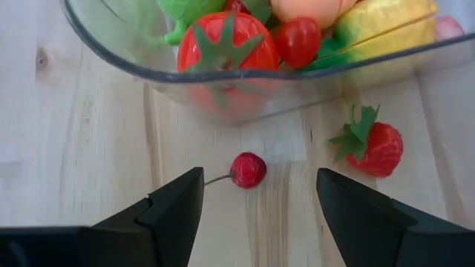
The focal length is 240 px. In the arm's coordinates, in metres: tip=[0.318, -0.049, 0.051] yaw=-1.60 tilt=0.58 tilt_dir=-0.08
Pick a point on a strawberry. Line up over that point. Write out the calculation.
Strawberry: pixel (374, 148)
Where the gripper would land: (253, 182)
Offset right in the picture ≈ 0.068 m
Offset up in the picture ≈ 0.017 m
Picture right, in the arm's axes = (cos(yaw), sin(yaw)) = (cos(-1.60), sin(-1.60)) = (-0.029, -1.000)
Picture up, in the arm's axes = (-sin(yaw), cos(yaw)) = (1.000, -0.029)
Move = offset right · picture right + offset up · picture up = 0.068 · (-0.029, -1.000) + 0.017 · (1.000, -0.029) = (0.015, -0.068) m
Goal = tip + move = (0.318, -0.049) + (0.015, -0.068) = (0.333, -0.117) m
Length of the move = √(0.015² + (-0.068)²) = 0.070 m
Lined up already (within 0.02 m)? 0.070 ≥ 0.02, so no
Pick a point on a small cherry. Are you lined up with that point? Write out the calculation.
Small cherry: pixel (249, 170)
Where the gripper would land: (253, 182)
Offset right in the picture ≈ -0.002 m
Offset up in the picture ≈ 0.007 m
Picture right, in the arm's axes = (cos(yaw), sin(yaw)) = (cos(-1.60), sin(-1.60)) = (-0.029, -1.000)
Picture up, in the arm's axes = (-sin(yaw), cos(yaw)) = (1.000, -0.029)
Move = offset right · picture right + offset up · picture up = -0.002 · (-0.029, -1.000) + 0.007 · (1.000, -0.029) = (0.007, 0.002) m
Goal = tip + move = (0.318, -0.049) + (0.007, 0.002) = (0.325, -0.047) m
Length of the move = √(0.007² + 0.002²) = 0.007 m
Lined up (within 0.02 m)? 0.007 < 0.02, so yes
